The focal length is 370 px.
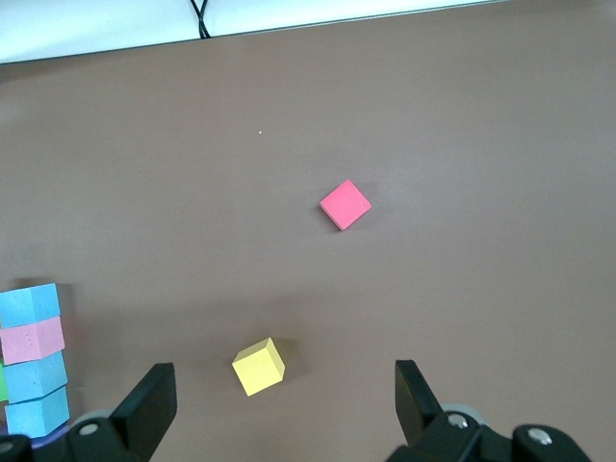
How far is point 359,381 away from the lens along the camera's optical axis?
651 mm

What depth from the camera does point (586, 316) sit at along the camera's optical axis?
63.7cm

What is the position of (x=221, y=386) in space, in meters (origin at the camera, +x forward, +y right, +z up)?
(0.659, -0.157, -0.274)

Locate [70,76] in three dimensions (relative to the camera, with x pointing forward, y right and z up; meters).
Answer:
(0.672, -0.437, 0.284)

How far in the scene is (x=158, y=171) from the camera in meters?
0.665

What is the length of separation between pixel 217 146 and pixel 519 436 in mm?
640

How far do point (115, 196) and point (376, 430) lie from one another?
2.049 ft

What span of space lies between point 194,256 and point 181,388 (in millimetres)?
237

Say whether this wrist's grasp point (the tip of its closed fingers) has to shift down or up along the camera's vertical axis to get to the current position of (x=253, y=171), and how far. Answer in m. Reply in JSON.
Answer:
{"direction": "up", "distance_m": 0.167}

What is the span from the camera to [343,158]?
654 millimetres

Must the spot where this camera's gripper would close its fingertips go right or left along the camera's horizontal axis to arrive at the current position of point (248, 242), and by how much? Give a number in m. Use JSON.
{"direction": "left", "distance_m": 0.098}

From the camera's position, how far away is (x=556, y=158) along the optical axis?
640 mm

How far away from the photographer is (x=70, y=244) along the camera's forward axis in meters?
0.671

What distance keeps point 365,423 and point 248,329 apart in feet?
0.863

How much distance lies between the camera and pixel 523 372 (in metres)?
0.641

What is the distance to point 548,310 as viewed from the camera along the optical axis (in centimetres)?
64.0

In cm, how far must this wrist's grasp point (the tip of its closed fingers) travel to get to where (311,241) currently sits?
49.4

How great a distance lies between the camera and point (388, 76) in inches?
25.63

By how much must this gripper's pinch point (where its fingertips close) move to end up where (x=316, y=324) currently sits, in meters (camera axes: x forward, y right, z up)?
(0.490, 0.021, -0.102)

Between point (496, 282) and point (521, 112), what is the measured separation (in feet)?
0.983

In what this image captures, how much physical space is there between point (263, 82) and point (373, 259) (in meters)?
0.369

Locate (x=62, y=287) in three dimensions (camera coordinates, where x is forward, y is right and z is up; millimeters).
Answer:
(671, -451, -100)
